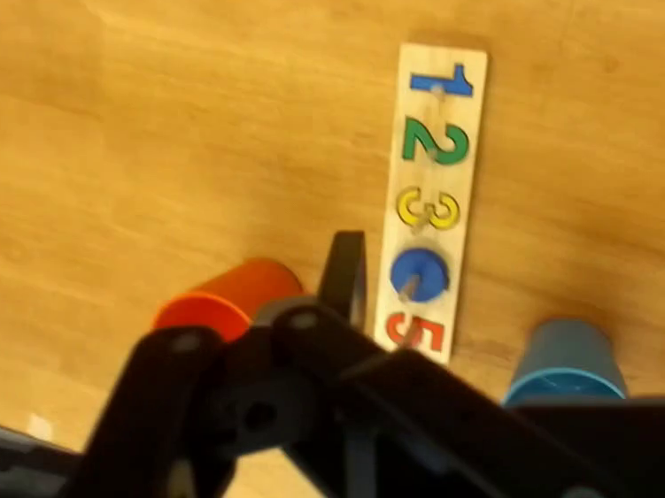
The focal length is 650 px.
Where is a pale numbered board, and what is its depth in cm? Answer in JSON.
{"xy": [439, 101], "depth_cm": 40.2}
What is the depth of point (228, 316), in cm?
41.1
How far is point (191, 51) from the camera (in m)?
0.435
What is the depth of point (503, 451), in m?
0.075
